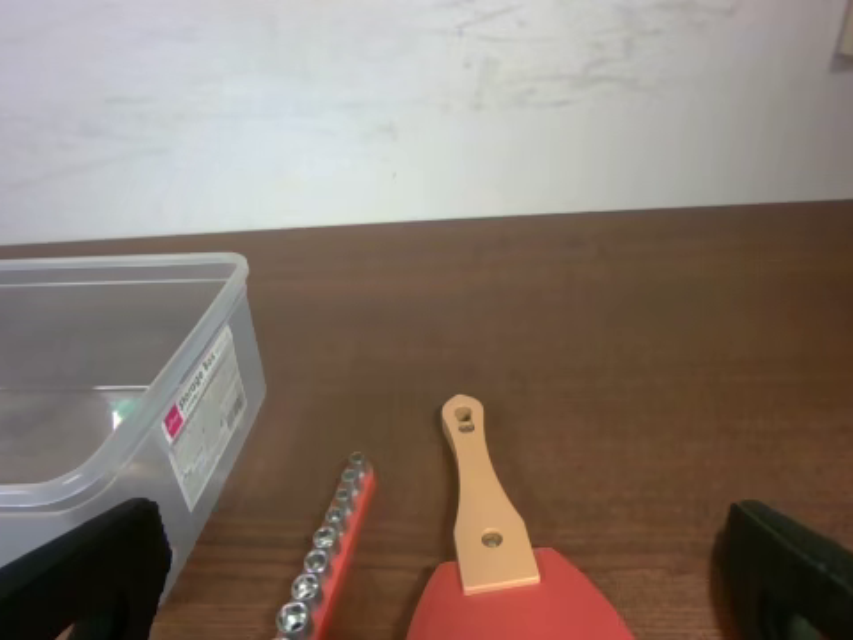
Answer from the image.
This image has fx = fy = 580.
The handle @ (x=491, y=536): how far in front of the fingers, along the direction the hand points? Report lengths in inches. 5.4 in.
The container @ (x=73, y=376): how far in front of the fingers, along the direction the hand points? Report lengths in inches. 10.7 in.
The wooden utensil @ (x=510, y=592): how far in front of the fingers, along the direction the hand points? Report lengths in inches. 4.3 in.
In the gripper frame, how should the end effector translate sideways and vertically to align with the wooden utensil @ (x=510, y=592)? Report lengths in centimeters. Right by 3.0 cm and down by 14.4 cm.
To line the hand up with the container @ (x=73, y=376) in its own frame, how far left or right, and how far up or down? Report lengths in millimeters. Left by 257 mm and down by 131 mm.
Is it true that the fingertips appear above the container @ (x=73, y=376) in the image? No.
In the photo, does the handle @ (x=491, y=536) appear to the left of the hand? No.
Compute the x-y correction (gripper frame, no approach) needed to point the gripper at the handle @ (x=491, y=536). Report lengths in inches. Right by 0.9 in and down by 5.5 in.
